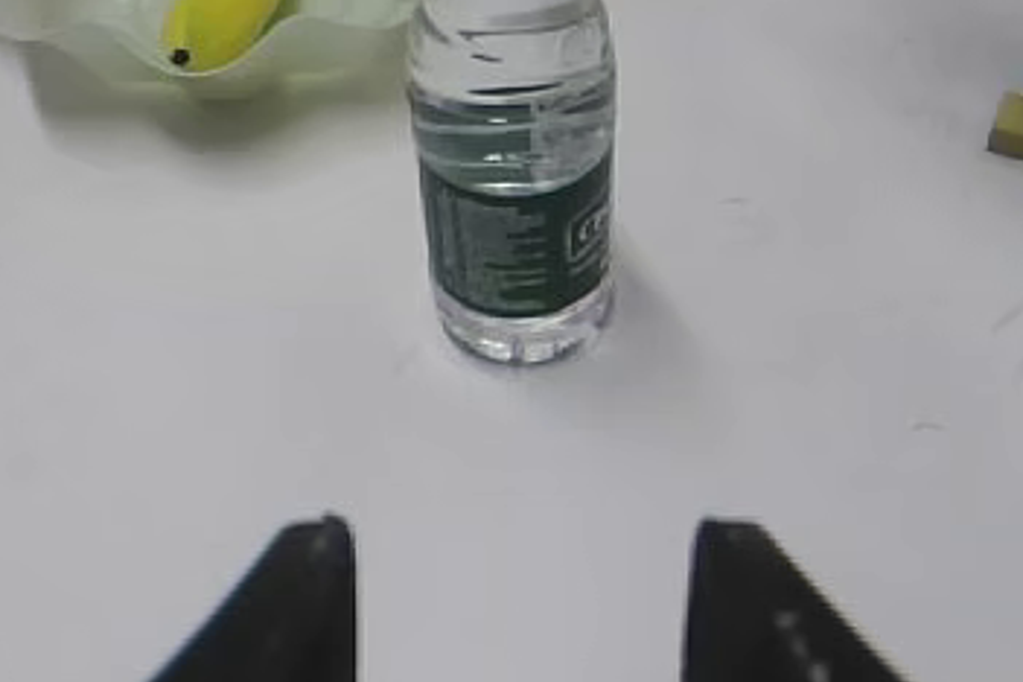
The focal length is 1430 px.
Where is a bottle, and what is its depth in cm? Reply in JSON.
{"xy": [514, 45], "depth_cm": 36.8}
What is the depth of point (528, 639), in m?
0.387
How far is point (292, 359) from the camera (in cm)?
45.9
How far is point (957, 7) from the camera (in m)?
0.563
